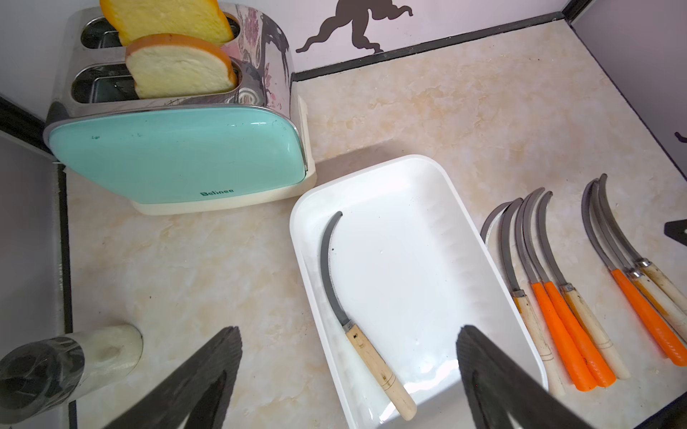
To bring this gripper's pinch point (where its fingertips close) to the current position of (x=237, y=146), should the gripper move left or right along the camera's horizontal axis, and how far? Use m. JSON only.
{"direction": "left", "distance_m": 0.116}

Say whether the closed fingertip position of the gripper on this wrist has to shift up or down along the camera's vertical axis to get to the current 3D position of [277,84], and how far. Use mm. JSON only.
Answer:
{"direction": "up", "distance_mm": 177}

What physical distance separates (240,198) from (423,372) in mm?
359

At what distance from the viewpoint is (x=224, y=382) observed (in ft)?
0.297

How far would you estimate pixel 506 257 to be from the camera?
0.403 metres

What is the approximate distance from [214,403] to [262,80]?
0.857ft

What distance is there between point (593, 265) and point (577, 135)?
25.5 cm

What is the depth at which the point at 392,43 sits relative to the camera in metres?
0.535

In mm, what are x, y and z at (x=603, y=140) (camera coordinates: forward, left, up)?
(508, -544, 127)

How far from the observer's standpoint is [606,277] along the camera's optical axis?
41.8 centimetres

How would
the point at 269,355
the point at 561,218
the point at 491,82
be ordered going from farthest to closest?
the point at 491,82
the point at 561,218
the point at 269,355

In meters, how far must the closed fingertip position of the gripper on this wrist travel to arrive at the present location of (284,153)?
0.235

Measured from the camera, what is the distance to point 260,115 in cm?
23.8

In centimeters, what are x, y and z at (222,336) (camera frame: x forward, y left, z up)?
(9.0, 4.6, -4.6)

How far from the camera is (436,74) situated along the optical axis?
0.516 metres

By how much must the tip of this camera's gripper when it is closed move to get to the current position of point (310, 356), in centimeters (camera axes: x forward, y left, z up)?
(24.5, 5.0, -15.0)

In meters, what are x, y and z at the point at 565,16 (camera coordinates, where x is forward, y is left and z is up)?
(0.636, -0.585, 0.468)

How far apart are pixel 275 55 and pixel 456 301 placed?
414 mm

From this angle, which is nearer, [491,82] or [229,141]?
[229,141]

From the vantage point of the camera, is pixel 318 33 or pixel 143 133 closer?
pixel 143 133

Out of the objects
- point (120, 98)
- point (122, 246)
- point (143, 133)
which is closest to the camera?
point (143, 133)

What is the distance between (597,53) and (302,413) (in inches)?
39.26

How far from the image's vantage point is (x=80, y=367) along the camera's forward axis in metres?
0.241

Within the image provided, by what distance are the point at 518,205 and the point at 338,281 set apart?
1.148 feet

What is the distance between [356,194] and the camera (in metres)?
0.393

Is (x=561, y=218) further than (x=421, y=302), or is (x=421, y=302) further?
(x=561, y=218)

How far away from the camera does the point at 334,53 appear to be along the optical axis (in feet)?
1.644
